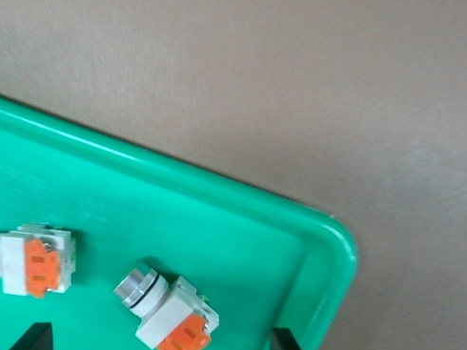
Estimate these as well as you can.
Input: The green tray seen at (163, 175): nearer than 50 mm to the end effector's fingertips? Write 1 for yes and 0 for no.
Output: 0
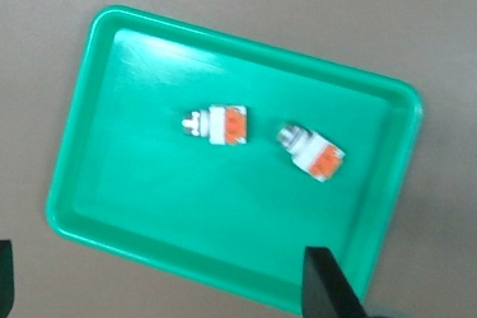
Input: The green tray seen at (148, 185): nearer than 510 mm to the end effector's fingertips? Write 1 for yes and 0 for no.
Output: 1
